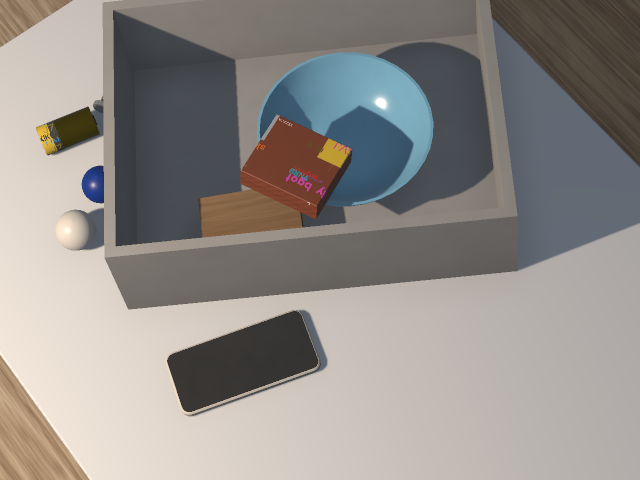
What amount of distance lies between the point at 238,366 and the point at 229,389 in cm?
2.6

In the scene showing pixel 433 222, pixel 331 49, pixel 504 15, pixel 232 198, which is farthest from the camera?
pixel 504 15

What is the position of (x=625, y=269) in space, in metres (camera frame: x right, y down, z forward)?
(0.308, 0.030, 1.776)

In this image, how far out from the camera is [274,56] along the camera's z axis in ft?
6.331

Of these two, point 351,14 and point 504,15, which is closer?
point 351,14

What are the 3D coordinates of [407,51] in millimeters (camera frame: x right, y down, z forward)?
(95, -205, 1916)

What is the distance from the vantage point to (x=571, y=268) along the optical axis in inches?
70.16

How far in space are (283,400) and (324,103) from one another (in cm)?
32.5

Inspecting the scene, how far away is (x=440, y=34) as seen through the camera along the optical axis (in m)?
1.914

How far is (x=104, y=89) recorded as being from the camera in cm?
179.1

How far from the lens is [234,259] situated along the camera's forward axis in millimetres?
1724

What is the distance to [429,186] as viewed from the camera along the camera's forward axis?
1.837m

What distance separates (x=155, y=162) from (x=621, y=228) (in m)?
0.496

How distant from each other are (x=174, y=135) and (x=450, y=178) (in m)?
0.302

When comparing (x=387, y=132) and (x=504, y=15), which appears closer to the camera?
(x=387, y=132)

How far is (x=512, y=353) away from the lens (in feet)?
5.729

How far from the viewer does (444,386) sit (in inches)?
68.39

